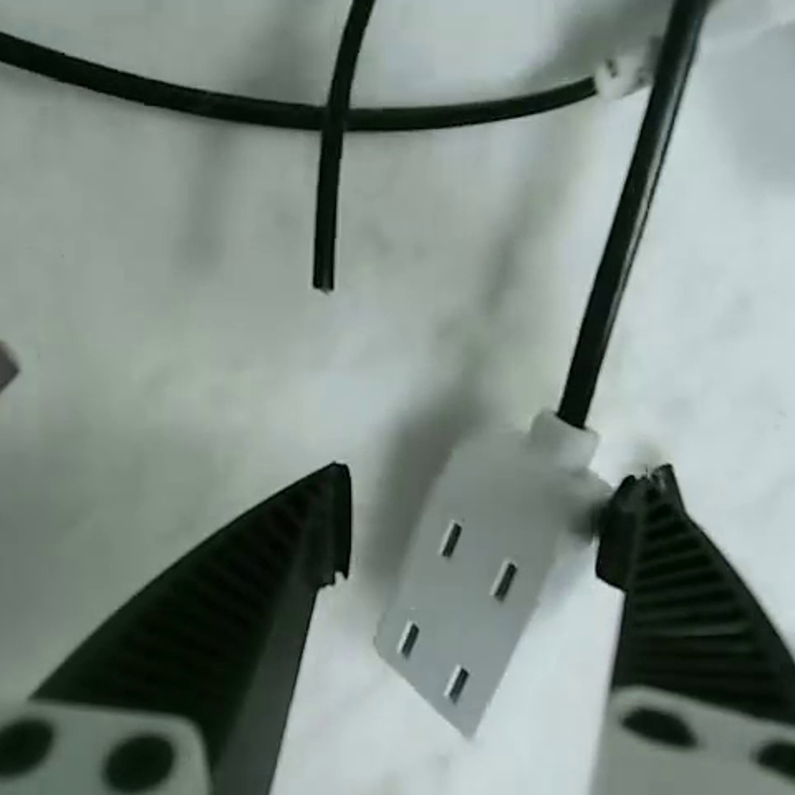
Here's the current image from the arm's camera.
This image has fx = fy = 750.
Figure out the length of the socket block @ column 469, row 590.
0.063 m
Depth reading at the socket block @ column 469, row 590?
0.149 m
